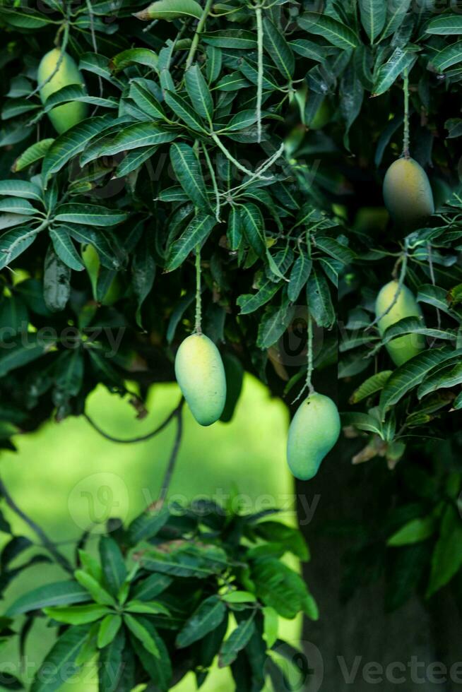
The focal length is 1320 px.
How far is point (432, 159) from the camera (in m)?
1.845
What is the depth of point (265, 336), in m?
1.702
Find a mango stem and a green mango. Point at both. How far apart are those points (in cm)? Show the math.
Mango stem: at (406, 116), depth ≈ 162.3 cm
Green mango: at (201, 378), depth ≈ 156.4 cm
Gap in the image plane ≈ 40.7 cm
Depth gap = 162.3 - 156.4 = 5.9 cm
Distance = sqrt(gap in the image plane^2 + depth gap^2) = sqrt(40.7^2 + 5.9^2) = 41.1 cm
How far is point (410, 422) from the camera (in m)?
1.736
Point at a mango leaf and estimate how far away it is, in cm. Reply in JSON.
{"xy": [142, 277], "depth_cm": 183.6}
